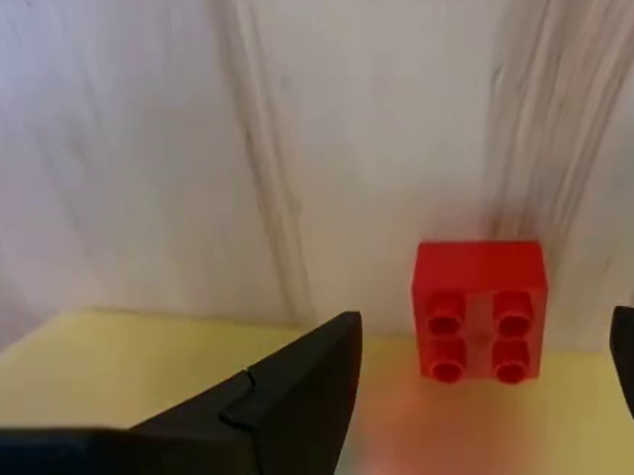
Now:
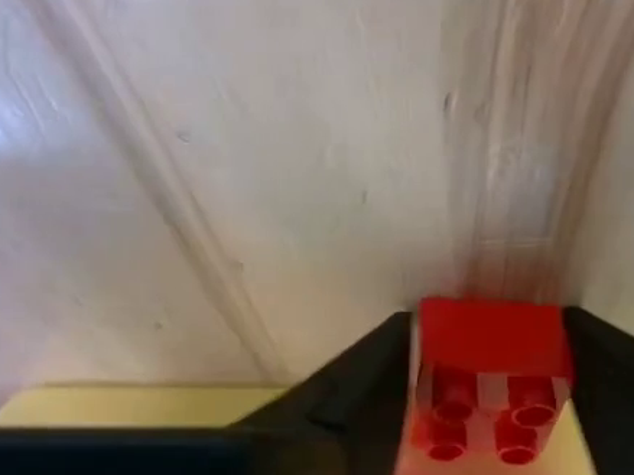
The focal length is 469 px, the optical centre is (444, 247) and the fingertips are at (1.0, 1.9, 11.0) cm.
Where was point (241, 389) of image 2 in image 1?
[264, 328]
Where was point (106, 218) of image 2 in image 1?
[199, 149]
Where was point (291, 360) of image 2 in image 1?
[318, 303]
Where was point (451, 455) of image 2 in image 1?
[452, 377]
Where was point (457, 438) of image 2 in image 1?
[456, 356]
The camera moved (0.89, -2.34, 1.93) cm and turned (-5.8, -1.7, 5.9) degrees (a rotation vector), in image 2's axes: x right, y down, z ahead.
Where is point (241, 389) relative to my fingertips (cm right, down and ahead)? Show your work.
Same point in image 1: (264, 328)
Lens distortion: small
With the camera's turn undone = (264, 328) rotated by (5.8, 1.7, -5.9) degrees = (289, 296)
Parallax in y = 296 − 389 = -93 px
Pixels from centre = 296 − 247 = 49 px
Depth = (focal length × move down − pixels from centre × move ahead) ÷ parallax = (469 × (-2.34) − 49 × 1.93) ÷ (-93) = (-1097.46 − 94.57) ÷ (-93) = -1192.03 ÷ (-93) = 12.8 cm
Right of the camera = (x − centre x) × depth ÷ focal length = (241 − 444) × 12.8 ÷ 469 = -5.5 cm
Down from the camera = (y − centre y) × depth ÷ focal length = (389 − 247) × 12.8 ÷ 469 = 3.9 cm
From the fingertips = (right, down, depth) − fingertips = (-5.5, 3.9, 12.8) − (1.0, 1.9, 11.0) = (-6.5, 2.0, 1.8) cm
Between the fingers? no
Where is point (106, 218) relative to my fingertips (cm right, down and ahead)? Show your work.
Same point in image 1: (199, 149)
Lens distortion: small
With the camera's turn undone = (199, 149) rotated by (5.8, 1.7, -5.9) degrees = (200, 126)
Parallax in x = 200 − 106 = 94 px
Pixels from centre = 200 − 444 = -244 px
Depth = (focal length × move right − pixels from centre × move ahead) ÷ parallax = (469 × 0.89 − (-244) × 1.93) ÷ 94 = (417.41 − (-470.92)) ÷ 94 = 888.33 ÷ 94 = 9.5 cm
Right of the camera = (x − centre x) × depth ÷ focal length = (106 − 444) × 9.5 ÷ 469 = -6.8 cm
Down from the camera = (y − centre y) × depth ÷ focal length = (218 − 247) × 9.5 ÷ 469 = -0.6 cm
From the fingertips = (right, down, depth) − fingertips = (-6.8, -0.6, 9.5) − (1.0, 1.9, 11.0) = (-7.8, -2.5, -1.5) cm
Between the fingers? no
